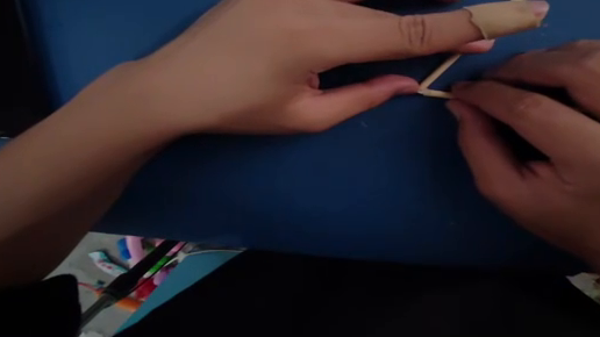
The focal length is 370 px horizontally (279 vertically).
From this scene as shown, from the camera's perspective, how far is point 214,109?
0.158 m

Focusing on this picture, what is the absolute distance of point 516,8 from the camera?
0.113 meters

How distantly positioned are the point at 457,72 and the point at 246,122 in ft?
0.366

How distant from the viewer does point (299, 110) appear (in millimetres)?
162

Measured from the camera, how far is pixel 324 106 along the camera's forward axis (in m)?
0.166

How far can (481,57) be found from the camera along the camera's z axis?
17.2 cm

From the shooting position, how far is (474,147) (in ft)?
0.570

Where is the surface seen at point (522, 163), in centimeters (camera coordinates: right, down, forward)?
(10.3, -0.3, 16.6)

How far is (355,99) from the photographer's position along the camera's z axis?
171 mm

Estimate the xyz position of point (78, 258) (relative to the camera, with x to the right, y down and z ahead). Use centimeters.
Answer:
(-89.3, 46.3, 172.1)

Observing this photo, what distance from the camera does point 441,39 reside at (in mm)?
123

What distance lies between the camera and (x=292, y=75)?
0.447 feet

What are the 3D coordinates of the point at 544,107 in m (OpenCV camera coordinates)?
(0.095, -0.031, 0.134)
